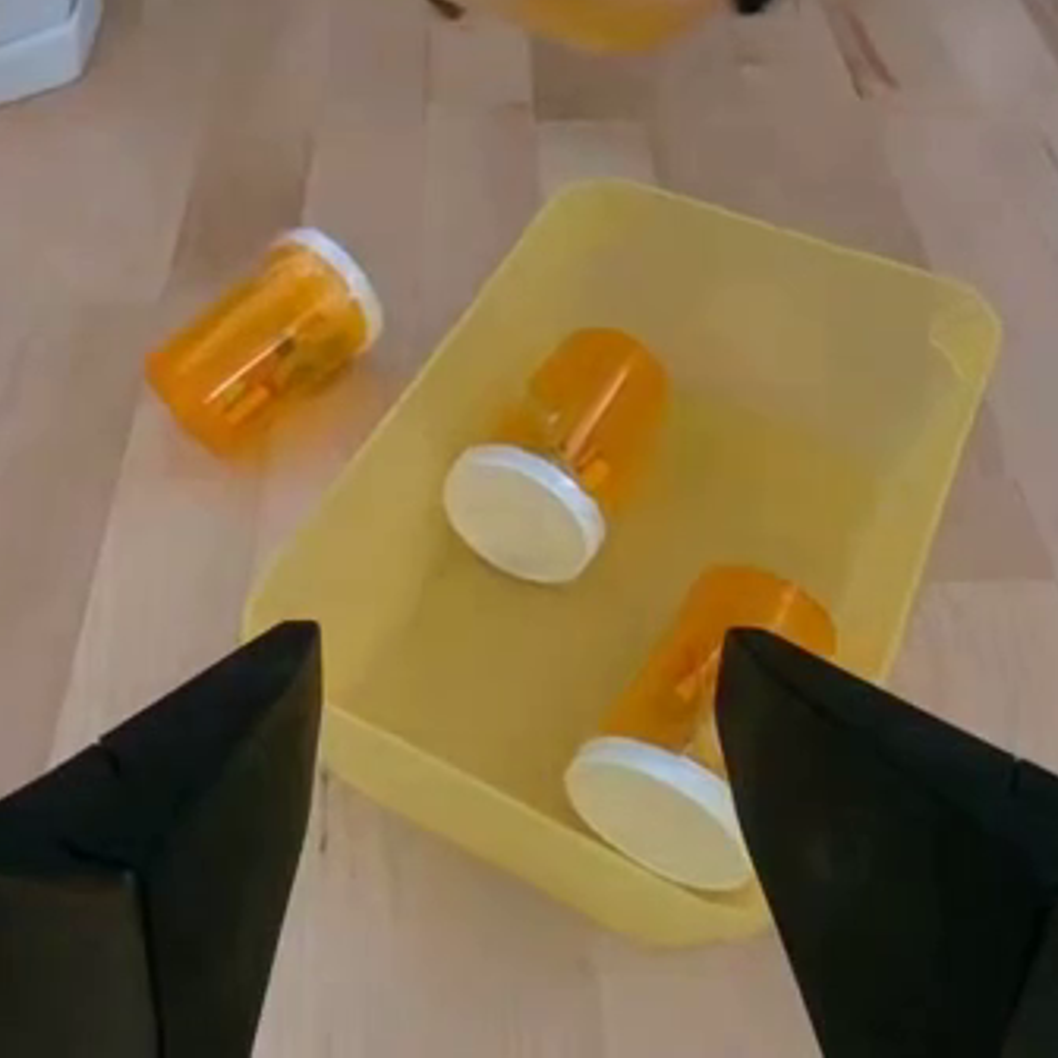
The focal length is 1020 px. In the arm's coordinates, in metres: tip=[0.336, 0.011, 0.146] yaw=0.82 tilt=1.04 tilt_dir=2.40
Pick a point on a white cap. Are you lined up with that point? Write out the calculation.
White cap: at (524, 511)
Spot straight below the gripper: (492, 1027)
Gap right in the image ≈ 0.013 m
Gap up in the image ≈ 0.120 m
Image right, in the arm's axes = (cos(yaw), sin(yaw)) = (cos(0.82), sin(0.82)) = (0.682, 0.731)
Image up, in the arm's axes = (-sin(yaw), cos(yaw)) = (-0.731, 0.682)
Move = gap right · image right + gap up · image up = 0.013 · (0.682, 0.731) + 0.120 · (-0.731, 0.682) = (-0.079, 0.091) m
New position = tip + move = (0.336, 0.011) + (-0.079, 0.091) = (0.257, 0.102) m
Distance to move = √((-0.079)² + 0.091²) = 0.121 m
Lined up (within 0.02 m)? 0.121 ≥ 0.02, so no
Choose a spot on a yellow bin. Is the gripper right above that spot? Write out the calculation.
Yellow bin: at (823, 347)
Spot straight below the gripper: (492, 1027)
Gap right in the image ≈ 0.104 m
Gap up in the image ≈ 0.174 m
Image right, in the arm's axes = (cos(yaw), sin(yaw)) = (cos(0.82), sin(0.82)) = (0.682, 0.731)
Image up, in the arm's axes = (-sin(yaw), cos(yaw)) = (-0.731, 0.682)
Move = gap right · image right + gap up · image up = 0.104 · (0.682, 0.731) + 0.174 · (-0.731, 0.682) = (-0.056, 0.195) m
New position = tip + move = (0.336, 0.011) + (-0.056, 0.195) = (0.280, 0.206) m
Distance to move = √((-0.056)² + 0.195²) = 0.203 m
Lined up (within 0.02 m)? 0.203 ≥ 0.02, so no
